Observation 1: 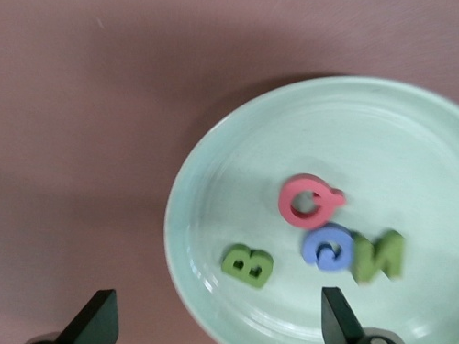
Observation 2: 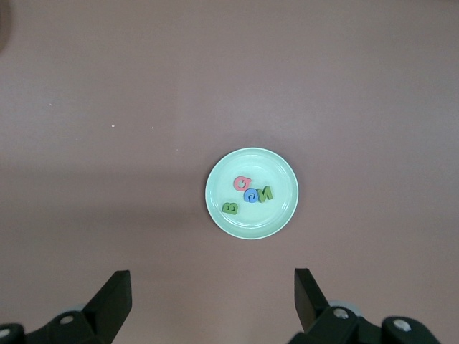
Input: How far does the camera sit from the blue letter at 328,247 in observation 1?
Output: Approximately 8.4 inches.
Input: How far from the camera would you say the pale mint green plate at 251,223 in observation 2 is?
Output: Approximately 24.2 inches.
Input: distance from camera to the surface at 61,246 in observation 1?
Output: Approximately 10.2 inches.
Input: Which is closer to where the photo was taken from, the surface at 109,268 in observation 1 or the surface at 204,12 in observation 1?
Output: The surface at 204,12 in observation 1.
